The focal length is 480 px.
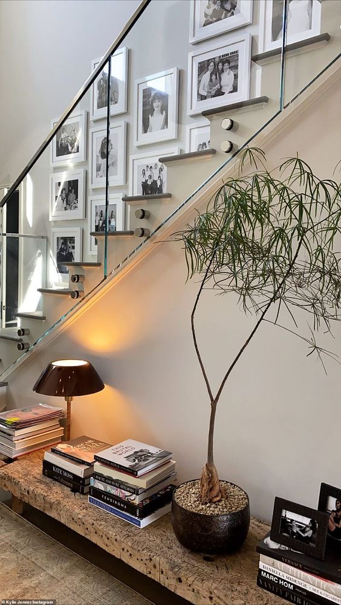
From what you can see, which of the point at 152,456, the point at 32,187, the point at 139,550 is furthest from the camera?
the point at 32,187

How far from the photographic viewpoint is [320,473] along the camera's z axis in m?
1.85

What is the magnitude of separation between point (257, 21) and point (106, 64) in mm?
748

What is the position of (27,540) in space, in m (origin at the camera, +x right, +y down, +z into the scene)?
(-0.64, 1.07, 2.14)

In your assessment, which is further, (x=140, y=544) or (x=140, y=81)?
(x=140, y=81)

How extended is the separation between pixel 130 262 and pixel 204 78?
91cm

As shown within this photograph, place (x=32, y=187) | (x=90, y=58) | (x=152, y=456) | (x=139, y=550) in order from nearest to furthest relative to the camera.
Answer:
1. (x=139, y=550)
2. (x=152, y=456)
3. (x=32, y=187)
4. (x=90, y=58)

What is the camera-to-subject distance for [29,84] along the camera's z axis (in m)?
3.99

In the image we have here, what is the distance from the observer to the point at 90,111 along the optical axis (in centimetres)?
239

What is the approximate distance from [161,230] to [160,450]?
991 millimetres

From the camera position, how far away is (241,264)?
171 cm

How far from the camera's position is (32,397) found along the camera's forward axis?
120 inches

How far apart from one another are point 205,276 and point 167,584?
1062 mm

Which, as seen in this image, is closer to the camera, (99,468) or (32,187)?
(99,468)

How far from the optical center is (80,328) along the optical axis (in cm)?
271

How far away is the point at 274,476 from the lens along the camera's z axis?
1972mm

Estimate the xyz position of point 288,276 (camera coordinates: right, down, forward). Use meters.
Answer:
(0.39, -0.09, 1.56)

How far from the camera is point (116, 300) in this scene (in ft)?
8.23

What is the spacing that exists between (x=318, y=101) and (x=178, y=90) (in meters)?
0.63

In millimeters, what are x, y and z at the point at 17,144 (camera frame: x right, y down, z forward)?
(-1298, -1349, 4039)

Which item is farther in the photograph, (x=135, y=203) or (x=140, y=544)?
(x=135, y=203)

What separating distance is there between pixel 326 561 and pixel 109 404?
140cm

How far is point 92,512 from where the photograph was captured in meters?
1.96
